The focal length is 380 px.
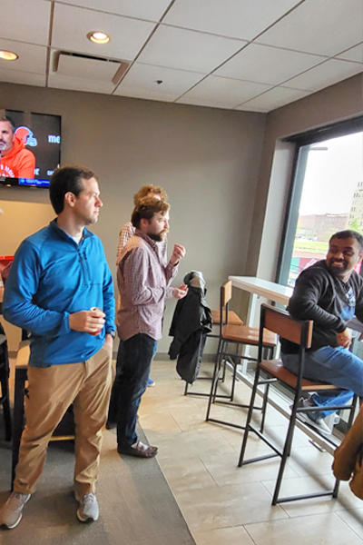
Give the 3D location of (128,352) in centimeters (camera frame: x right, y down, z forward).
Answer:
(-30, 46, 215)

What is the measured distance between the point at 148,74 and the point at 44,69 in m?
0.82

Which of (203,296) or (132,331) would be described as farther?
(203,296)

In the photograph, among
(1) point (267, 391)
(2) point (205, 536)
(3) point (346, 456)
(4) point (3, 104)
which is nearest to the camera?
(3) point (346, 456)

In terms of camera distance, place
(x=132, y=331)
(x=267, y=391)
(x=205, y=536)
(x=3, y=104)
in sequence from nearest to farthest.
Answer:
(x=205, y=536)
(x=132, y=331)
(x=267, y=391)
(x=3, y=104)

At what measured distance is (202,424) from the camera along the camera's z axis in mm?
2758

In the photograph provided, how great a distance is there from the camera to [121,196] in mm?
3703

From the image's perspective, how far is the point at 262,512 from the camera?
76.6 inches

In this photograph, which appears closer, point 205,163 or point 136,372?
point 136,372

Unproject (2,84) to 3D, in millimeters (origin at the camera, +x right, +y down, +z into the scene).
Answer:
(-1574, -1646, 3307)

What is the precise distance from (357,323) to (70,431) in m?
1.98

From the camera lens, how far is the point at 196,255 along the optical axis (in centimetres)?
394

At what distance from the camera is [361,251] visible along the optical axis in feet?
7.14

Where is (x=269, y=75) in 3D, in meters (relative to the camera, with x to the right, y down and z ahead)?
(0.64, -1.43, 2.74)

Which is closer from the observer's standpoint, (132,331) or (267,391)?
(132,331)

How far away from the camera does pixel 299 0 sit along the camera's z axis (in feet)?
5.91

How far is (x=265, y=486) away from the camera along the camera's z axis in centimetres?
215

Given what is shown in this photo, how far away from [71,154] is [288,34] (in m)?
2.20

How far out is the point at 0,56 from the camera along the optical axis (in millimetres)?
2736

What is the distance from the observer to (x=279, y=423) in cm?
288

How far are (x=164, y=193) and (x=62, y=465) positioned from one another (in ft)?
6.38

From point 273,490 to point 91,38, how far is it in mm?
2912

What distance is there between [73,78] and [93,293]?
89.5 inches
